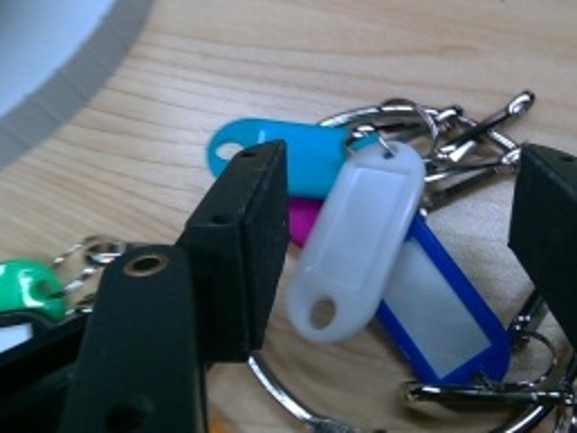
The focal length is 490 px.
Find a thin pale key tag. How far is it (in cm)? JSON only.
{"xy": [360, 232], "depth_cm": 10.5}
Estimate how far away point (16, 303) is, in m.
0.112
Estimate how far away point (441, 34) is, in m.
0.153
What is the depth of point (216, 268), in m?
0.070
